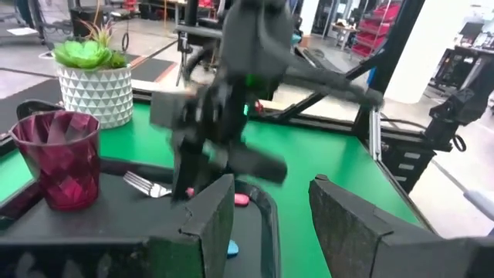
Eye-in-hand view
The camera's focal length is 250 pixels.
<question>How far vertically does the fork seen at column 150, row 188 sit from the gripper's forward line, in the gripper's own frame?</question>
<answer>I'd say 160mm down.</answer>
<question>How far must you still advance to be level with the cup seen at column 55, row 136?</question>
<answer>The cup seen at column 55, row 136 is 253mm ahead.</answer>
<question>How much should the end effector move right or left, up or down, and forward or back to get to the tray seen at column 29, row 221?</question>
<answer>Move 308mm to the left, 161mm down and 180mm forward.</answer>
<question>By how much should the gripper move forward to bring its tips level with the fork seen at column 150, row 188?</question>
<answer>Looks like 266mm.</answer>
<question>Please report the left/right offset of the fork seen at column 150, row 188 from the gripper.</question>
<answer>Approximately 176mm to the left.</answer>
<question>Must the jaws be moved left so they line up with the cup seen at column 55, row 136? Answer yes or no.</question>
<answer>Yes.</answer>
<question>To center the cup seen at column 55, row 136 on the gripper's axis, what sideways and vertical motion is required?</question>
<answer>The sideways and vertical offset from the gripper's axis to the cup seen at column 55, row 136 is 301mm to the left and 64mm down.</answer>
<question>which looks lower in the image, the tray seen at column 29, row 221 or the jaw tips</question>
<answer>The tray seen at column 29, row 221 is lower in the image.</answer>
